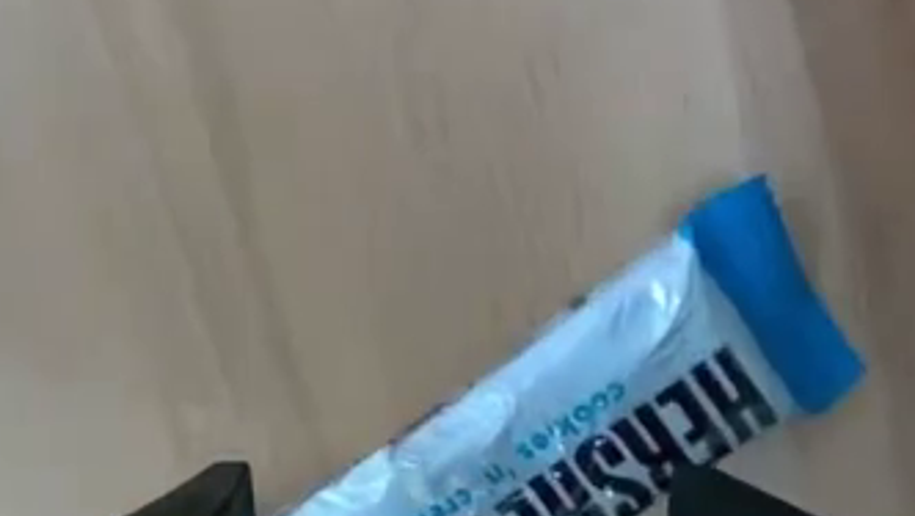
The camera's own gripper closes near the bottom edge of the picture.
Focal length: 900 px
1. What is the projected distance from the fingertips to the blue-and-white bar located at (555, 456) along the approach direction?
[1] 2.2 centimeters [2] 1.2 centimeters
2
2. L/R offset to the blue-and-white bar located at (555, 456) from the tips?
1.2 centimeters right
